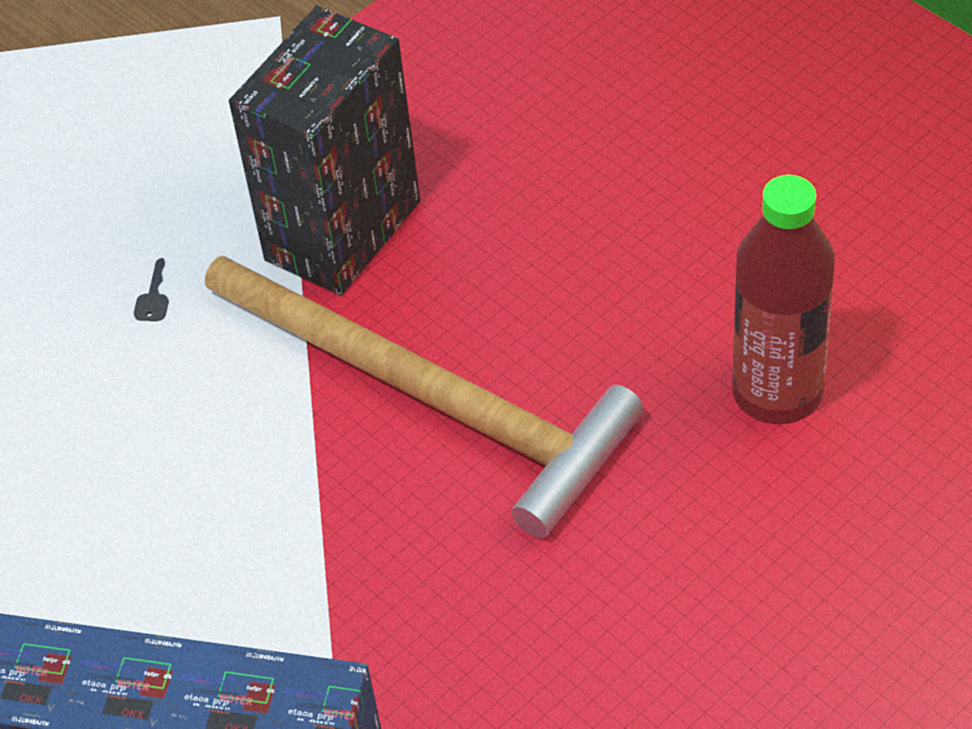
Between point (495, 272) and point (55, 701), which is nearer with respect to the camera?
point (55, 701)

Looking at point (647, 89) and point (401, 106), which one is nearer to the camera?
point (401, 106)

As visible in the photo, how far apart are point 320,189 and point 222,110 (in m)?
0.23

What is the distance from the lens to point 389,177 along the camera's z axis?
149.1 cm

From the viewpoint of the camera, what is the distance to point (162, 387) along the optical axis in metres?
1.46

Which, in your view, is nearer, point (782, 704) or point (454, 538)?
point (782, 704)

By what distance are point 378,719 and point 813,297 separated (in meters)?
0.36

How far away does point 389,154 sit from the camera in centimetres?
147.8

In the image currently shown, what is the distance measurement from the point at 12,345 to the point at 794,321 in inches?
20.76

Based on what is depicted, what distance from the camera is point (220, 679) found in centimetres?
114.3

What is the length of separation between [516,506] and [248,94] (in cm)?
31.0

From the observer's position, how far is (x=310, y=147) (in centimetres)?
138.7

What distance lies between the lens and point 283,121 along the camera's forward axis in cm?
138.5

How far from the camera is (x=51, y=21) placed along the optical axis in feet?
8.47

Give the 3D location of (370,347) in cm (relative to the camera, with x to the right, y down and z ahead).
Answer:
(-7.5, -1.1, 143.9)

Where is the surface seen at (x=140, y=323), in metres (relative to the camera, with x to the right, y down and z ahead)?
(-0.233, -0.028, 1.498)

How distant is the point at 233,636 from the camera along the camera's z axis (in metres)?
1.34
